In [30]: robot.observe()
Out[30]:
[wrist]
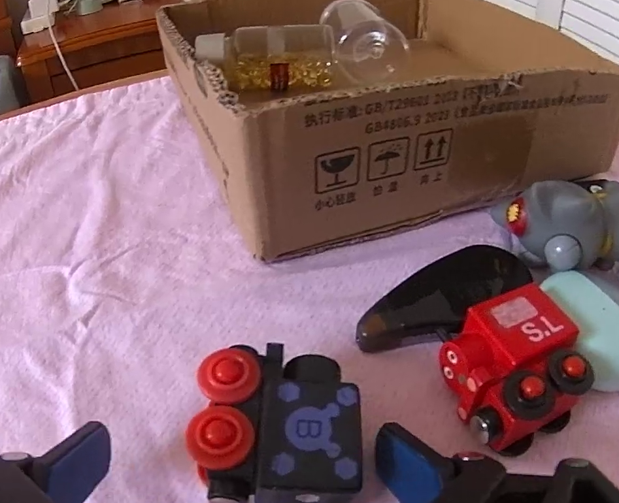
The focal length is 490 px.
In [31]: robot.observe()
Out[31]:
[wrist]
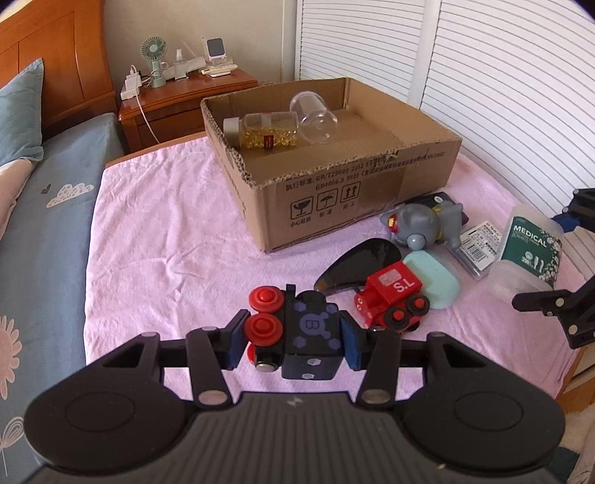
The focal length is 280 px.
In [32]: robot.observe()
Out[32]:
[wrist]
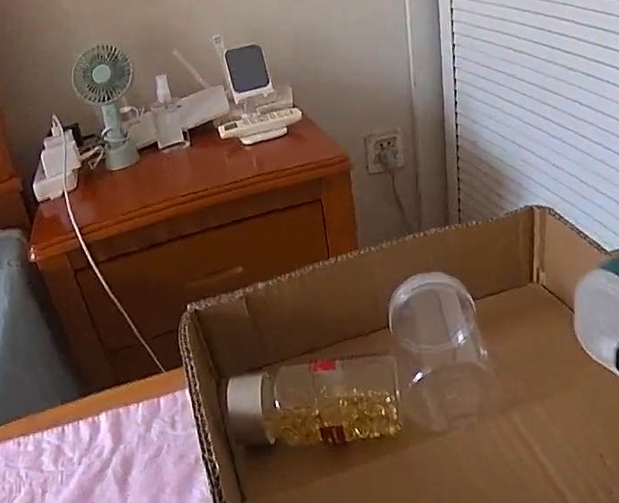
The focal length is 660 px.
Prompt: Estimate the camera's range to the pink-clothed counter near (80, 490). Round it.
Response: 15 inches

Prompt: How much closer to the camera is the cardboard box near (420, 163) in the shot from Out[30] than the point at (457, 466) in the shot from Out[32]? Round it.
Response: 4 inches

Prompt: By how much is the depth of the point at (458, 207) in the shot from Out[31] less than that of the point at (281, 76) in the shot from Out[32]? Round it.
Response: 42 inches

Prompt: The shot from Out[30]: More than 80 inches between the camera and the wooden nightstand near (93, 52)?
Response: no

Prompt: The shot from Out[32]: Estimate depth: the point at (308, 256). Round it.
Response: 40 inches

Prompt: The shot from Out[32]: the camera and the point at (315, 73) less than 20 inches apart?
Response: no

